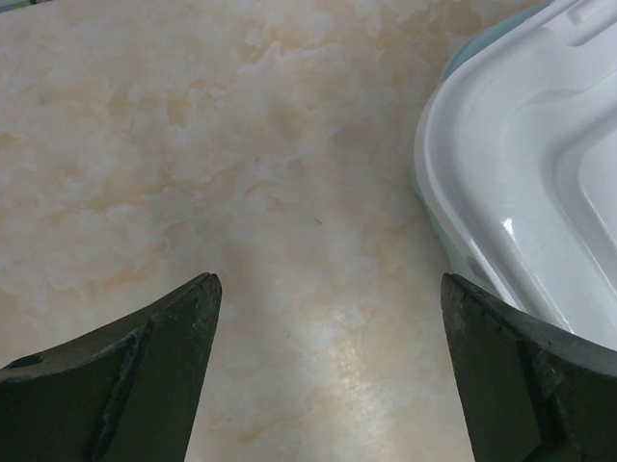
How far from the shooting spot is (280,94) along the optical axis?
0.277m

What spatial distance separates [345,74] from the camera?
0.912 ft

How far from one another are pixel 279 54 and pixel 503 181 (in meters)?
0.205

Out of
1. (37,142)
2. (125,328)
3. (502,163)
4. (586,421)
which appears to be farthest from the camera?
(37,142)

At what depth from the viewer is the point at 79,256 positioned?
0.274 m

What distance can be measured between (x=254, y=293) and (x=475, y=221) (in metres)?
0.185

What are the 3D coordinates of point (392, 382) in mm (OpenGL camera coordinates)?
(57, -103, -280)

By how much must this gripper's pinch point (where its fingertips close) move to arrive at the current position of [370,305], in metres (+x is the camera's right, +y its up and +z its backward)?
(0.035, -0.031, -0.130)

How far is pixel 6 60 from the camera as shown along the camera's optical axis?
27.3 cm

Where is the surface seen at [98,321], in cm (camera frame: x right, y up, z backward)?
(-13.5, -5.9, -27.4)

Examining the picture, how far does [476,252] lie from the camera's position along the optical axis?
0.121 metres

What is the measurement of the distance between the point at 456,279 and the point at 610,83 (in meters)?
0.074

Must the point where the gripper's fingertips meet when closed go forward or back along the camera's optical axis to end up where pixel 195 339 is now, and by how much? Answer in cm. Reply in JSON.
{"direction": "back", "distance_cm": 2.6}

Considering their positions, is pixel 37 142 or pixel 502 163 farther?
pixel 37 142

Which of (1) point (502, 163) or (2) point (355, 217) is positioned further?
(2) point (355, 217)

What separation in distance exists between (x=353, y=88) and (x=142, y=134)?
142mm

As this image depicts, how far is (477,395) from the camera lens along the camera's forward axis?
0.111 metres

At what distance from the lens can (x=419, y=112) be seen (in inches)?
10.99

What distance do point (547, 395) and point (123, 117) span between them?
278 millimetres

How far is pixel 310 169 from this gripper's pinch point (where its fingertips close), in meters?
0.142

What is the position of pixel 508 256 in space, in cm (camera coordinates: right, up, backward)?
(5.8, -0.7, -11.8)

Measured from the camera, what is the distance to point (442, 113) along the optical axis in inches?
4.68

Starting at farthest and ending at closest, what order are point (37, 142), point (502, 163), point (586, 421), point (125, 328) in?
point (37, 142)
point (502, 163)
point (125, 328)
point (586, 421)

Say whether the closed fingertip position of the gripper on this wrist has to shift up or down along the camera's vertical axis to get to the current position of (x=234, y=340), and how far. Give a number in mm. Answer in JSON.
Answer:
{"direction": "down", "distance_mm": 53}

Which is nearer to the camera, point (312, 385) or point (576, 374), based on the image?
point (576, 374)

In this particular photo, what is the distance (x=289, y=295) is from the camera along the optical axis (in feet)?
0.910

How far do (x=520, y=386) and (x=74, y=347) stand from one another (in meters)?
0.092
